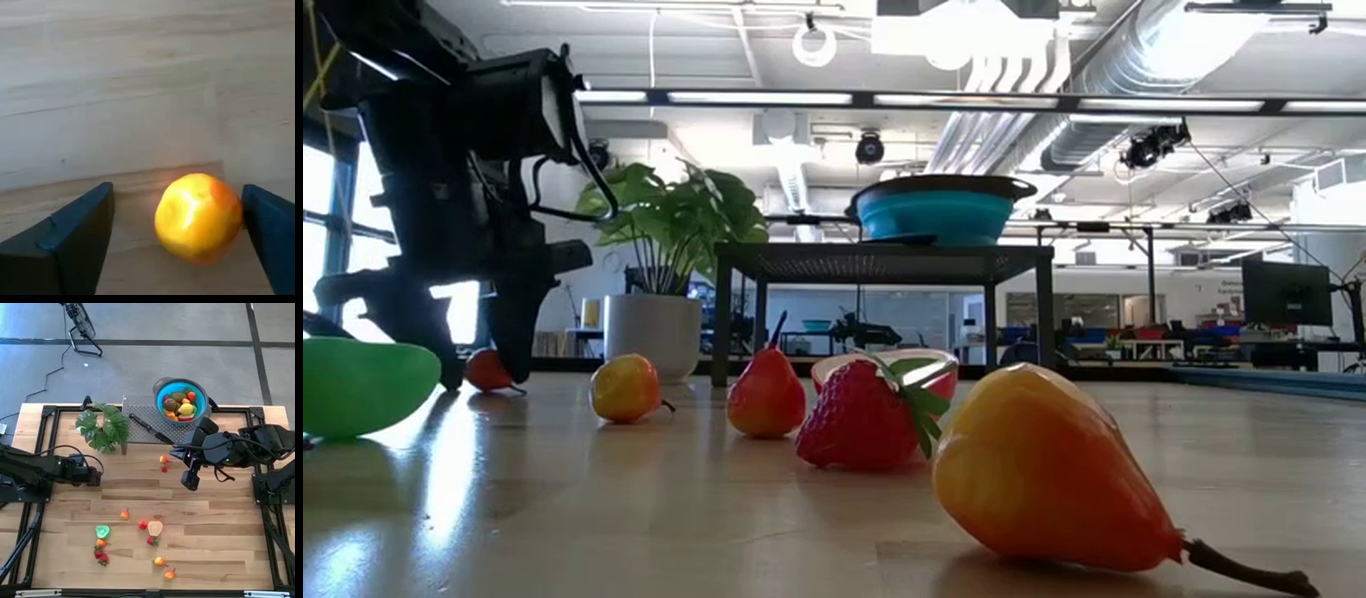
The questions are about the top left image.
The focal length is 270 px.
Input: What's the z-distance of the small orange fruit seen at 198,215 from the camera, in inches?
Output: 3.5 inches
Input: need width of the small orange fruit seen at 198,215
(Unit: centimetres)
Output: 2.8 centimetres
